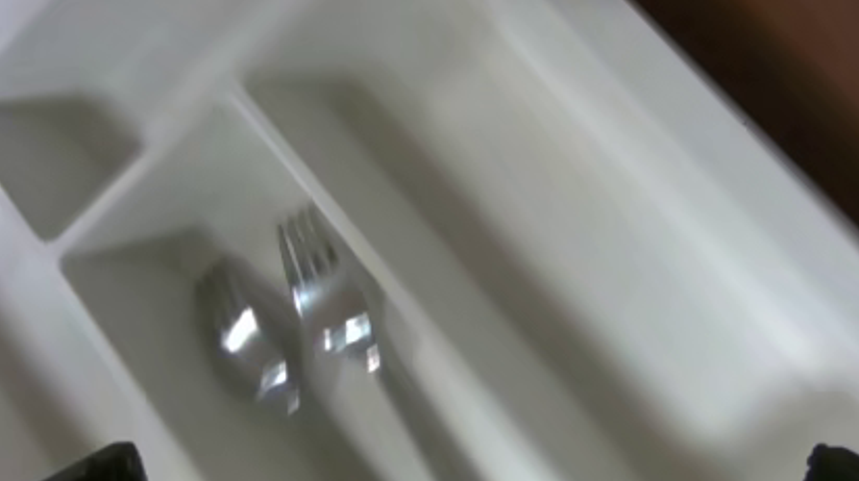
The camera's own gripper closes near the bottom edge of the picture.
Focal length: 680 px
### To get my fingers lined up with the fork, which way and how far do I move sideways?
2.3 inches to the left.

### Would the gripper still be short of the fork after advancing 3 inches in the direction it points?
yes

